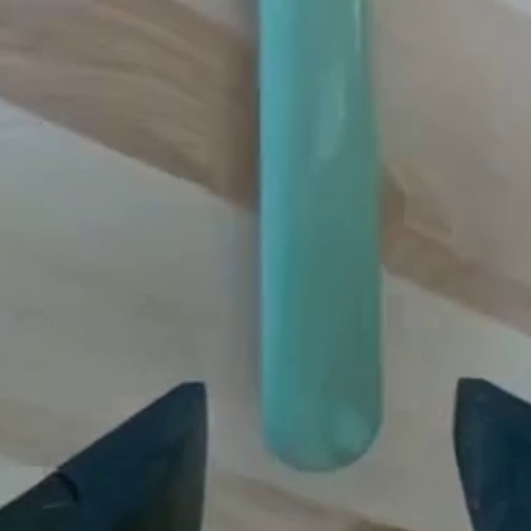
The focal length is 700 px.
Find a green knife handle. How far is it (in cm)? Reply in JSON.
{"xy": [312, 196], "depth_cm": 10.5}
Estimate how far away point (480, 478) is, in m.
0.096
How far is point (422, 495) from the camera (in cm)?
14.1
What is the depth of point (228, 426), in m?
0.130
